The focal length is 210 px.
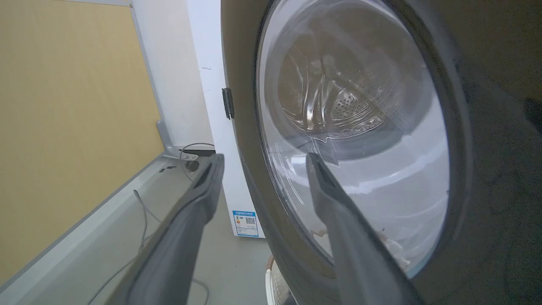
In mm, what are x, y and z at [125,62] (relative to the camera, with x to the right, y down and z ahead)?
(-602, -363, 846)

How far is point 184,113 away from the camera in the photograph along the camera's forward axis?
42.27 inches

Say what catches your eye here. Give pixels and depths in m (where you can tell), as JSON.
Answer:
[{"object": "door", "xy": [487, 169]}, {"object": "yellow wall panel", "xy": [63, 126], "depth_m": 0.644}]

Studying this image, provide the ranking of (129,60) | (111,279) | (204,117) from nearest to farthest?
(111,279)
(129,60)
(204,117)

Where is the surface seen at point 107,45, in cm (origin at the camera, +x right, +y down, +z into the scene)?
(-61.9, -39.6, 76.4)

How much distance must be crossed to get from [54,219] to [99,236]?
0.164 m

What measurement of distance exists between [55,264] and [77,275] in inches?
4.19

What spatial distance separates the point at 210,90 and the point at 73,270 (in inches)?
29.38

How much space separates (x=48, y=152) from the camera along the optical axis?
60.5 cm

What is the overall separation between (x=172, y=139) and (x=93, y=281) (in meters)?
0.733

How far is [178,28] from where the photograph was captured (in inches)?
34.15

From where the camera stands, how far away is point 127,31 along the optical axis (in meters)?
0.841

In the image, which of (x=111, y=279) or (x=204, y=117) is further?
(x=204, y=117)

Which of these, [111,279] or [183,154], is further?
[183,154]

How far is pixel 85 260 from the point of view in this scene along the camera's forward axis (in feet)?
2.159

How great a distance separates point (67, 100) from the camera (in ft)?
2.134

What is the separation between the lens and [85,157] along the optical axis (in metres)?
0.719

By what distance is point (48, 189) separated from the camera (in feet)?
1.997
